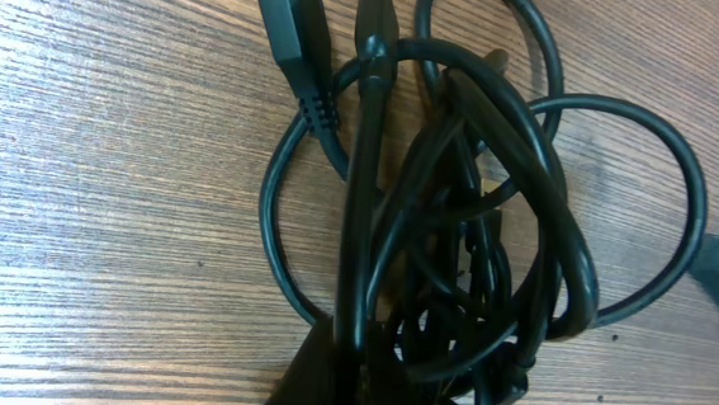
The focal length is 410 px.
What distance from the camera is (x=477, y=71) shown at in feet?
0.359

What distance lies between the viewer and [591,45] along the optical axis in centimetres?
18.3

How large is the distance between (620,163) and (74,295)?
24.3cm

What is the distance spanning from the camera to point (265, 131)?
0.461 feet

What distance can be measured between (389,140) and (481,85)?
0.054 m

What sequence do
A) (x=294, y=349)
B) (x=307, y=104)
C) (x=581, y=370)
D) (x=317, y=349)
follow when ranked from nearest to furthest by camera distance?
(x=317, y=349) → (x=307, y=104) → (x=294, y=349) → (x=581, y=370)

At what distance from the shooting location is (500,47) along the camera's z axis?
166 mm

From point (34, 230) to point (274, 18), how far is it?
99mm

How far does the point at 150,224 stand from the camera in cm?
13.4

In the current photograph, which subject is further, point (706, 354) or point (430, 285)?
point (706, 354)

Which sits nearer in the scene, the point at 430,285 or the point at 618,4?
the point at 430,285

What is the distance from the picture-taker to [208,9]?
12.4 cm

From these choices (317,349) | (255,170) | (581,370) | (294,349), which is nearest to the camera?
(317,349)

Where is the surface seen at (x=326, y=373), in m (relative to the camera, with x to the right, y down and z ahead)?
(-0.006, 0.028, 0.069)

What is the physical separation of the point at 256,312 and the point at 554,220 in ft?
0.370

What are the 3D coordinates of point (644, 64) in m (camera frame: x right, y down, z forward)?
(0.137, -0.066, 0.198)

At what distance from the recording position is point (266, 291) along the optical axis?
0.156 meters

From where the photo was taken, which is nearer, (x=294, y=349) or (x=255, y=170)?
(x=255, y=170)

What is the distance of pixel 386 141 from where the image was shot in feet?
0.517

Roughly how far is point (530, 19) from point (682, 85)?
111 mm

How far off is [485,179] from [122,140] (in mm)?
139

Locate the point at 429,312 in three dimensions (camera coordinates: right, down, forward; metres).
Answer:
(0.026, 0.041, 0.153)

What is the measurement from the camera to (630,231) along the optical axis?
226 millimetres
